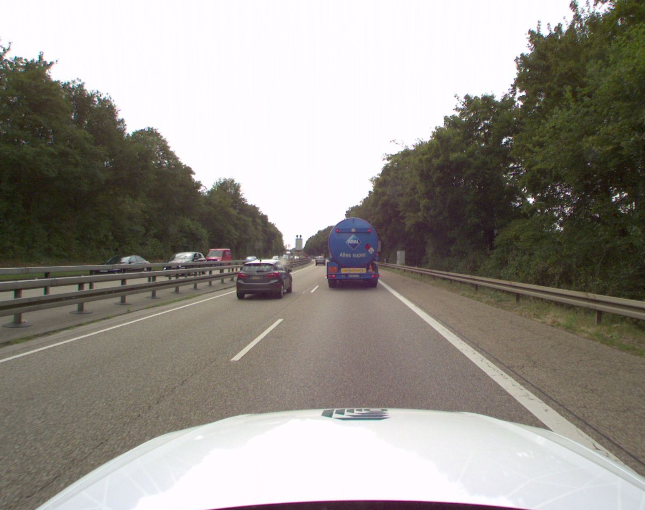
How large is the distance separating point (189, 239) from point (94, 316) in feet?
185

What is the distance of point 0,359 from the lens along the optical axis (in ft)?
21.7

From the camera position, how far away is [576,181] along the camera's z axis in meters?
12.0

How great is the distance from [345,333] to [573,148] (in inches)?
360

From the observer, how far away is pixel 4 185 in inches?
1194

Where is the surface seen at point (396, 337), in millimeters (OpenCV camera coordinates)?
(1433, 1538, 7562)

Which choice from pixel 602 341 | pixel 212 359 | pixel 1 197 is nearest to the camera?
pixel 212 359

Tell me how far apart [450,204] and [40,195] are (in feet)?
103

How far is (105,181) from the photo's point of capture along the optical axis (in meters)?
37.7

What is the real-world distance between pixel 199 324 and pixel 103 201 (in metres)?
40.0

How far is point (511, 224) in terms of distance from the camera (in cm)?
2041

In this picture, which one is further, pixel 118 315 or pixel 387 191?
pixel 387 191

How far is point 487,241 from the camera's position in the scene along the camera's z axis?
29.1 metres

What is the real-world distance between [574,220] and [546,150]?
6158 mm

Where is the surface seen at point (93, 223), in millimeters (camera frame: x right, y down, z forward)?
(-23075, -3119, 42839)

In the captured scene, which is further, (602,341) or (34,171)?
(34,171)

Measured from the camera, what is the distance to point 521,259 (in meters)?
18.5

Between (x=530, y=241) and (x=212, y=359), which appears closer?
(x=212, y=359)

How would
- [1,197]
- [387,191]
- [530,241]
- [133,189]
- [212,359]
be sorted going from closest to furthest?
[212,359], [530,241], [1,197], [133,189], [387,191]

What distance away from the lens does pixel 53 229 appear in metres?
37.5

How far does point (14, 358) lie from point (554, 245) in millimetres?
17600

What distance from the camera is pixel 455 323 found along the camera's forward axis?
29.1 feet

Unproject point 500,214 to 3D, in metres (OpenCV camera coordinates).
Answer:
(10.94, -2.44, 23.97)
